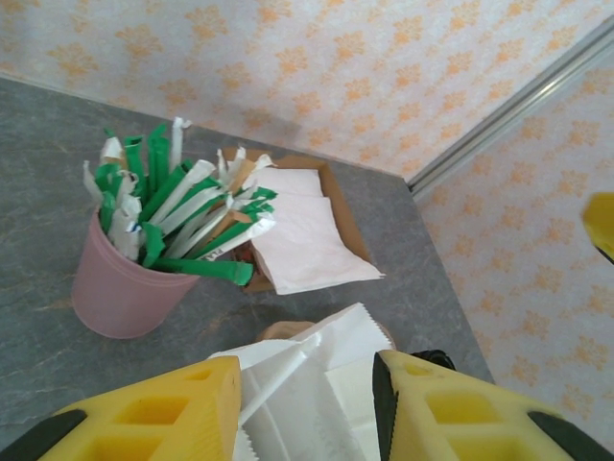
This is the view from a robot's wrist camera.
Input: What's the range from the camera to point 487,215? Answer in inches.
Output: 32.9 in
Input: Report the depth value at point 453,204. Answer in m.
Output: 0.910 m
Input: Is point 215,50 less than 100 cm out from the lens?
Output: yes
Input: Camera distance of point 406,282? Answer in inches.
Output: 28.9 in
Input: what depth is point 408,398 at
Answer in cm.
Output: 6.7 cm
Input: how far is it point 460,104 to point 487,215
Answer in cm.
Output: 25.1 cm
